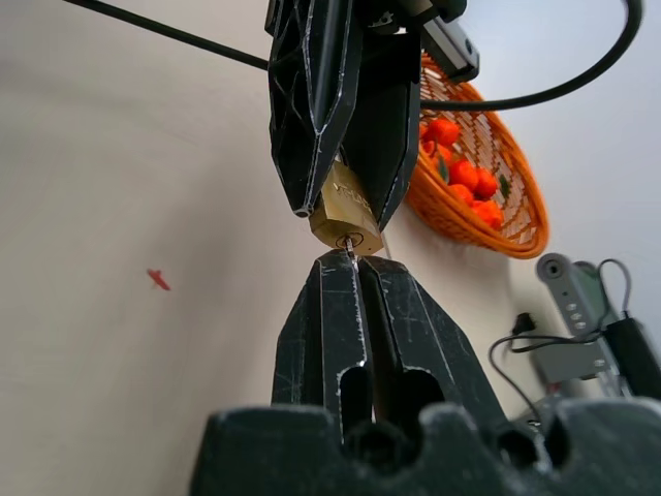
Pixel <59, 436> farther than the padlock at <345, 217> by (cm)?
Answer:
5.6 centimeters
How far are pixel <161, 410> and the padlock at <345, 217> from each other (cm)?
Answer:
15.2 centimeters
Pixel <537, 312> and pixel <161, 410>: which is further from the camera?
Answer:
Pixel <537, 312>
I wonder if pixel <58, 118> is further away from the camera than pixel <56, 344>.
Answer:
Yes
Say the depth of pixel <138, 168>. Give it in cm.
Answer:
25.3 centimeters
